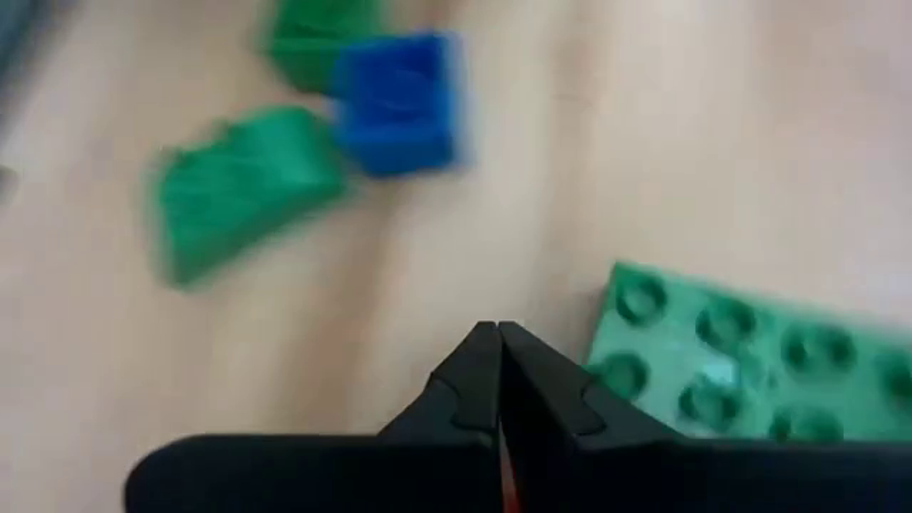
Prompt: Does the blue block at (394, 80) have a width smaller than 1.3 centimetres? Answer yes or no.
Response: No.

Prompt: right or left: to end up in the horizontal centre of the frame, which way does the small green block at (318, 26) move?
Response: Right.

